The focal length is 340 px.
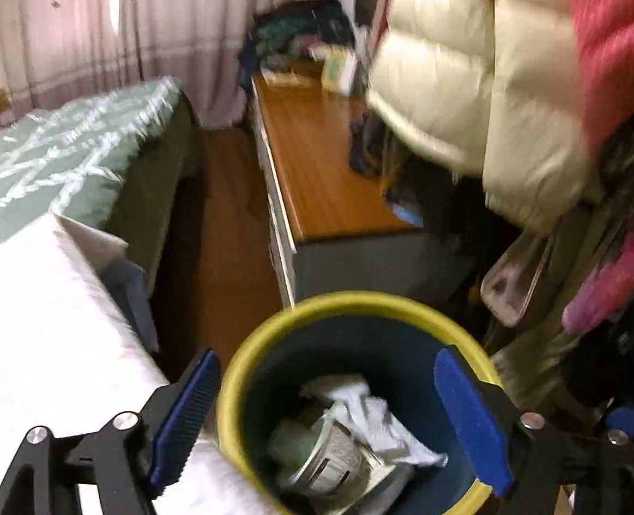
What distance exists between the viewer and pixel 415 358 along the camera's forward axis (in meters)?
0.325

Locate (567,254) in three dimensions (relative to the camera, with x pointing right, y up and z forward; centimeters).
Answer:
(28.5, 0.6, 30.5)

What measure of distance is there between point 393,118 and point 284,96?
1094 mm

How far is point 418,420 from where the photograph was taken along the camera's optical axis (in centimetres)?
33.2

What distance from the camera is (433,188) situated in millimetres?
517

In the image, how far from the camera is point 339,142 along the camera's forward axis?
0.938 metres

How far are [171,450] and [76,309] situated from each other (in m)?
0.221

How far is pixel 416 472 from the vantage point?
1.020 ft

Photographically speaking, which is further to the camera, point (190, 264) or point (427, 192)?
point (190, 264)

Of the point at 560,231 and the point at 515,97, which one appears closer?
the point at 515,97

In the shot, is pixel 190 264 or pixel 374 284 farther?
pixel 190 264

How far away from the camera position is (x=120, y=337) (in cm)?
21.0

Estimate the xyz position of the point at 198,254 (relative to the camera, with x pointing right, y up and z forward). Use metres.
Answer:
(-0.549, 0.015, 1.485)

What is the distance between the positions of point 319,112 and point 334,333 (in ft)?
3.417

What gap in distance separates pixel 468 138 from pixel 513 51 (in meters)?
0.113

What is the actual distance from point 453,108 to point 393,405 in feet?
1.123

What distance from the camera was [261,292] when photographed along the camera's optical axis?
1.332 meters

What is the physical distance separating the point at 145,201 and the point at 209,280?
482 mm

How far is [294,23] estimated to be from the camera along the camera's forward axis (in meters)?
1.709

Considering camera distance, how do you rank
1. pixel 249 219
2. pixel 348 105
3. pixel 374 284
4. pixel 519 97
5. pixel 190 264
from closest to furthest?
pixel 519 97 < pixel 374 284 < pixel 348 105 < pixel 190 264 < pixel 249 219

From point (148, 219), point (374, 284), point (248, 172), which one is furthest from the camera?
point (248, 172)

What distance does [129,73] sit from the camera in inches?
83.14

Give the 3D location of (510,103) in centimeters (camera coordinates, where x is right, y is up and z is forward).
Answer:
(17.4, 14.1, 24.3)
